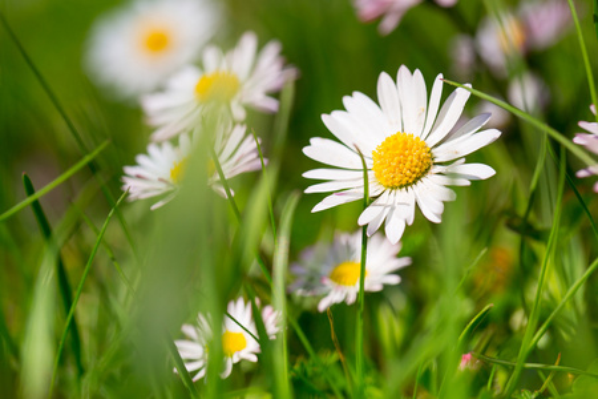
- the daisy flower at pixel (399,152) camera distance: 13 cm
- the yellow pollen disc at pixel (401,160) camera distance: 13 cm
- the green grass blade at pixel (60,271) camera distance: 13 cm
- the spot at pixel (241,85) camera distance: 16 cm
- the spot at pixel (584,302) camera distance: 13 cm
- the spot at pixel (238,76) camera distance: 16 cm
